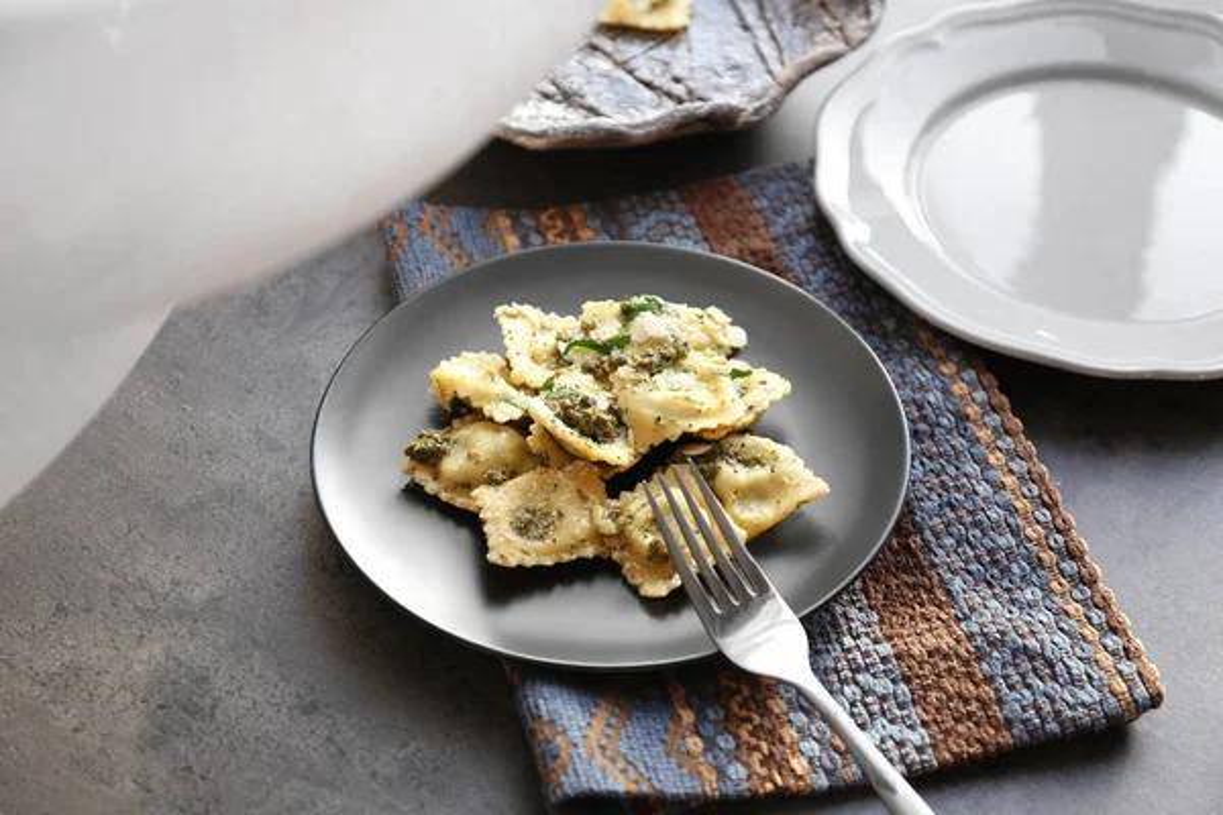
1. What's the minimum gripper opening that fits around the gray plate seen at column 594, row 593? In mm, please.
about 221mm
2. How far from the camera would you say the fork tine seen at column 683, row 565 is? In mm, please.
about 713mm
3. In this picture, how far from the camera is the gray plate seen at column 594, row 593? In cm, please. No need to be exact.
about 73cm
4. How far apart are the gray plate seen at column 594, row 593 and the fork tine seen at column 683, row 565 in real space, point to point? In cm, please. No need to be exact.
about 4cm
